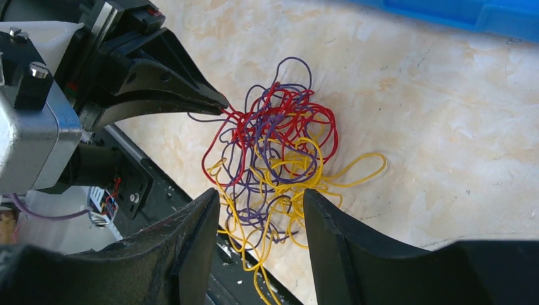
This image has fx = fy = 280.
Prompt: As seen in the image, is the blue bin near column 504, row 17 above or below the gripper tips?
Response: Above.

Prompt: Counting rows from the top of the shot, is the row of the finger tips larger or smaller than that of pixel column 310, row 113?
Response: Larger.

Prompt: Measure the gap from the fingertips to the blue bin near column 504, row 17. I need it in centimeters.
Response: About 17.4 centimetres.

